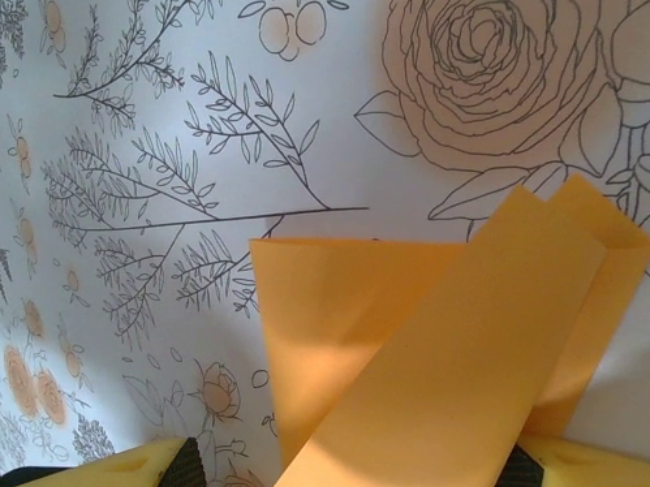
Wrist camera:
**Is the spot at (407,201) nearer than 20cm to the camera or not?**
Yes

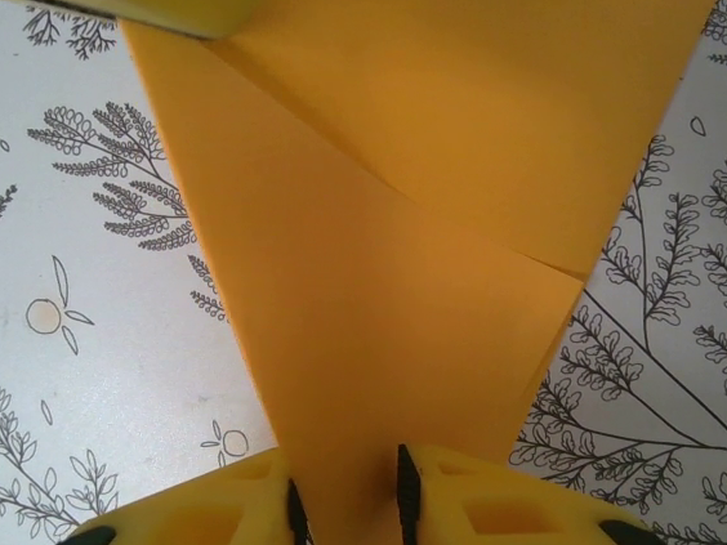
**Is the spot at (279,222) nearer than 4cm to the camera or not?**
No

